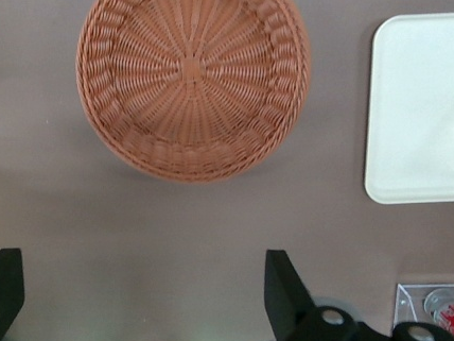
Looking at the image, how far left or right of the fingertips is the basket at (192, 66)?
3.4 cm right
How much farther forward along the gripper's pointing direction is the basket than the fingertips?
about 40.8 cm
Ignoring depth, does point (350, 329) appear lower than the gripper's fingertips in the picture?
yes
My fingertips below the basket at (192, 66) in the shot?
yes
